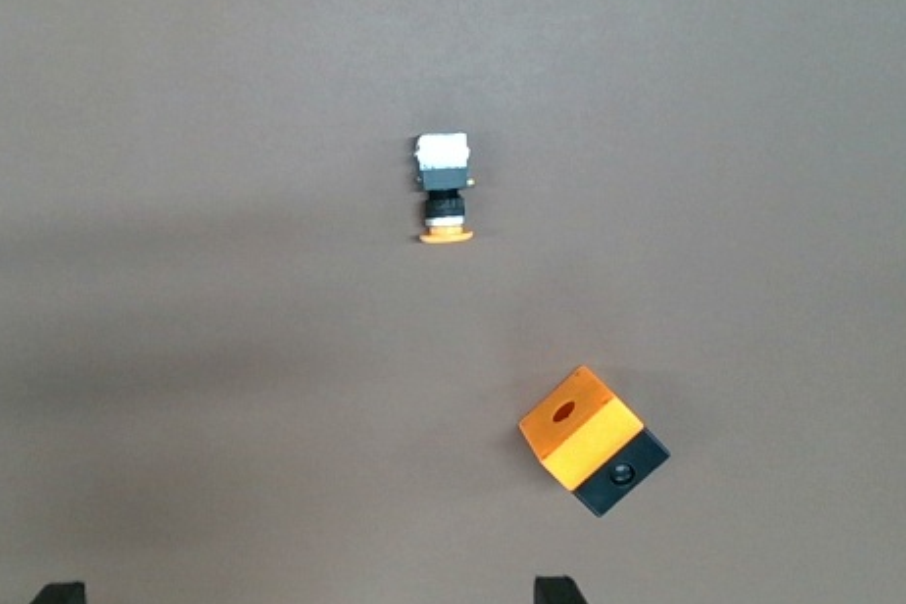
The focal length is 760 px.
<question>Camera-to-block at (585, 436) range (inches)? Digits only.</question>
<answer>20.9</answer>
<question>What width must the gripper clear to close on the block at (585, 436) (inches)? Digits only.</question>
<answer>3.6</answer>
